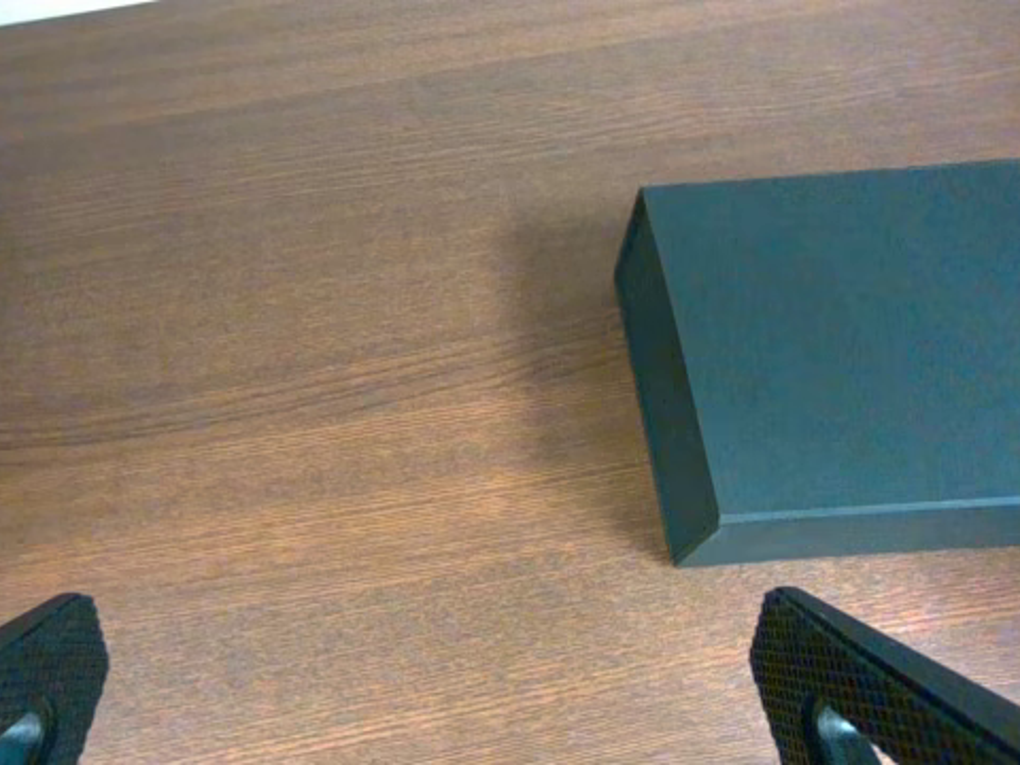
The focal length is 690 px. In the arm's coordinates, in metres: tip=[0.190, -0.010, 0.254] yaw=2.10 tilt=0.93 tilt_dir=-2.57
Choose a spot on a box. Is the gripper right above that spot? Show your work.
Box: pixel (868, 309)
Where the gripper would land: (462, 706)
Gap right in the image ≈ 0.195 m
Gap up in the image ≈ 0.166 m
Image right, in the arm's axes = (cos(yaw), sin(yaw)) = (cos(2.10), sin(2.10)) = (-0.505, 0.863)
Image up, in the arm's axes = (-sin(yaw), cos(yaw)) = (-0.863, -0.505)
Move = gap right · image right + gap up · image up = 0.195 · (-0.505, 0.863) + 0.166 · (-0.863, -0.505) = (-0.242, 0.084) m
Goal = tip + move = (0.190, -0.010) + (-0.242, 0.084) = (-0.052, 0.074) m
Distance to move = √((-0.242)² + 0.084²) = 0.256 m
Lined up (within 0.02 m)? 0.256 ≥ 0.02, so no
